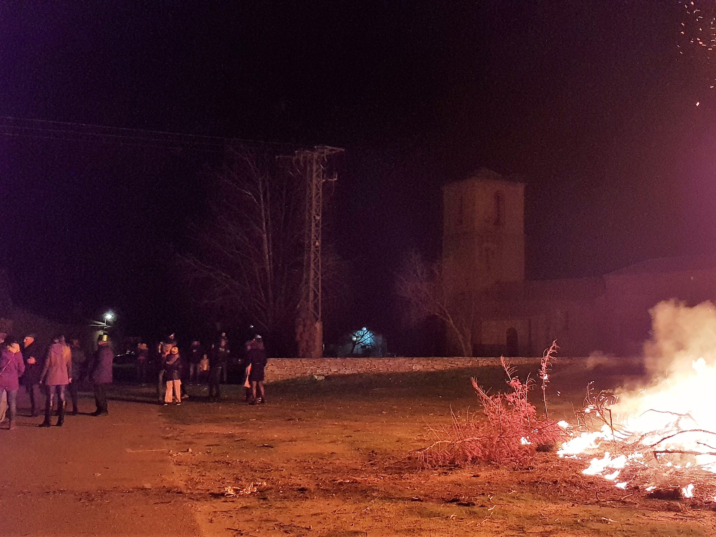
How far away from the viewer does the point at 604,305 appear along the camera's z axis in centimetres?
4282

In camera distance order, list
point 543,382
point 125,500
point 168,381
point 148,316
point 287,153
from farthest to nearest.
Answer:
point 148,316, point 287,153, point 168,381, point 543,382, point 125,500

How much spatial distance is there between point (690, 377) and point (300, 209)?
24661 millimetres

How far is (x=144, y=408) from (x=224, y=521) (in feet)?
36.2

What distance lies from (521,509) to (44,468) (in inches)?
226

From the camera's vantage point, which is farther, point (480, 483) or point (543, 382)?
point (543, 382)

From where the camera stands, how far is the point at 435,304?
141ft

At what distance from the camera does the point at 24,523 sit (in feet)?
22.0

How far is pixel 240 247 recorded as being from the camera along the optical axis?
34787 millimetres

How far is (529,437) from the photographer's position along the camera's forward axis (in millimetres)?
9948

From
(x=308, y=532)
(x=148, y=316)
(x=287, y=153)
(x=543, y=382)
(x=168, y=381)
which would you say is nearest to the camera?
(x=308, y=532)

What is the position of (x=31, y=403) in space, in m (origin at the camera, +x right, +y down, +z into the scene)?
(-6.14, 2.55, 15.14)

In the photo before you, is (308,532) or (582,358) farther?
(582,358)

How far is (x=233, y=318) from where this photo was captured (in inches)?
1362

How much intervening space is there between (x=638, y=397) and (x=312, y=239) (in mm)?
16798

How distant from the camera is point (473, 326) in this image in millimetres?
47300

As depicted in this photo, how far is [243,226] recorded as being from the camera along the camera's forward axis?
34.8 meters

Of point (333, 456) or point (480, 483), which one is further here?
point (333, 456)

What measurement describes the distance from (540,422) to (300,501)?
402 centimetres

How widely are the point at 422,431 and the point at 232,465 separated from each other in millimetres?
4056

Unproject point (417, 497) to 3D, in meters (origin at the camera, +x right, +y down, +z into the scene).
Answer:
(0.61, 2.31, 7.71)

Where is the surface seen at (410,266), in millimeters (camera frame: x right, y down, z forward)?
(3049, -120, 43840)

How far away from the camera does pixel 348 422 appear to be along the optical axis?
14.9 meters
